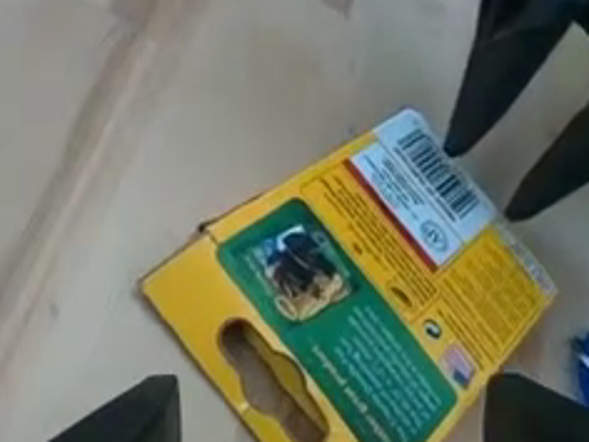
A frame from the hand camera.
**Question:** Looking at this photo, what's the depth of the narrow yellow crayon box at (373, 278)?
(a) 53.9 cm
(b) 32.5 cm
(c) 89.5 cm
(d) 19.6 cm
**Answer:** (d)

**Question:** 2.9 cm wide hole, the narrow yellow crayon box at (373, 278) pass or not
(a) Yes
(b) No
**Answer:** (b)

